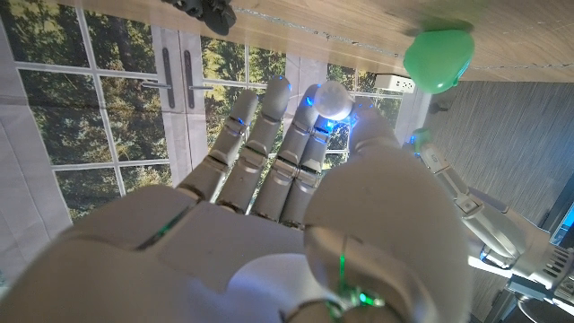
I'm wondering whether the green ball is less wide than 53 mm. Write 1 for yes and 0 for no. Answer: 0
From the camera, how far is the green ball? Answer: 245 mm
